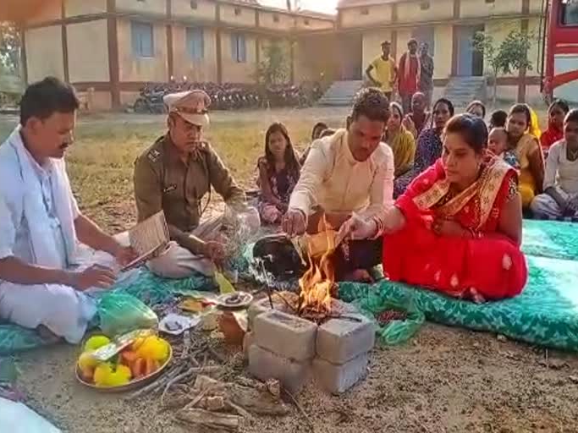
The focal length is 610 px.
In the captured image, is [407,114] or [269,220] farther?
[407,114]

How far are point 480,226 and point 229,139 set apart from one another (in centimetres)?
330

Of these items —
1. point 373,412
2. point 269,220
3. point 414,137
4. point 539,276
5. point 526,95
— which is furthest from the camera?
point 526,95

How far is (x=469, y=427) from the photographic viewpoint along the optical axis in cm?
232

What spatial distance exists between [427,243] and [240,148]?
318cm

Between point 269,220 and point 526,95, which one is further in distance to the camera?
point 526,95

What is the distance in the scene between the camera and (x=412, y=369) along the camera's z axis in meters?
2.77

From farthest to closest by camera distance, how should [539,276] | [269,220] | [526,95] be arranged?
1. [526,95]
2. [269,220]
3. [539,276]

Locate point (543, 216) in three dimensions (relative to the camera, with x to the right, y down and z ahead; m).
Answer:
(2.35, 0.00, 5.59)

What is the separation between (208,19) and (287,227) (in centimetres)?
290

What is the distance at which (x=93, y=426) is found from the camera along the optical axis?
7.65 ft

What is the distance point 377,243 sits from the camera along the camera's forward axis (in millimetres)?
3775

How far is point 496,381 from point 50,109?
2.33 m

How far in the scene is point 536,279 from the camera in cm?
366

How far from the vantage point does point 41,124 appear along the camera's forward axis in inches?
111

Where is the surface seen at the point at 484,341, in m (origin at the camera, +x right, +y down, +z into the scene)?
(0.98, 0.63, 3.06)

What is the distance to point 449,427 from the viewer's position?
232 centimetres

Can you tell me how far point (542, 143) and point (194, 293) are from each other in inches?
182

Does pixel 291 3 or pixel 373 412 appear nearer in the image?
pixel 373 412

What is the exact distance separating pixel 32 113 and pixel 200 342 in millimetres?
1327

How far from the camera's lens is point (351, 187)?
142 inches

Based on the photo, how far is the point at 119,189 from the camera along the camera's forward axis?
5392 millimetres

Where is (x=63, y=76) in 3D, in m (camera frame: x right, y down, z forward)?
(-1.59, -0.99, 4.34)
